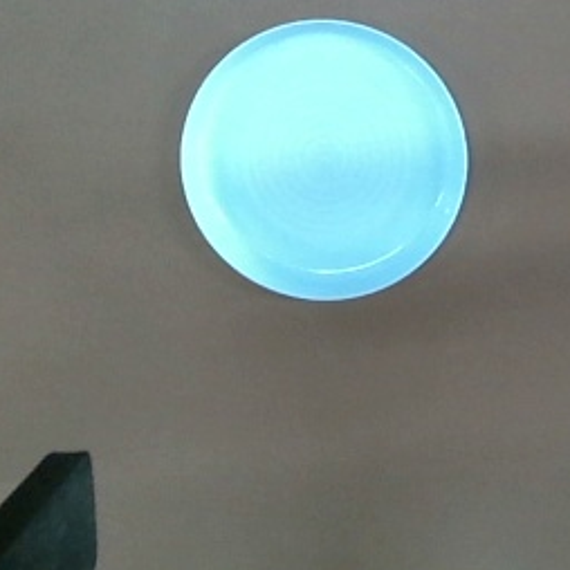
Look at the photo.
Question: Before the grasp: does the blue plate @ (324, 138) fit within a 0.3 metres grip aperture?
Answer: yes

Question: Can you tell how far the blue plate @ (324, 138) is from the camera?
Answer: ~22.7 inches

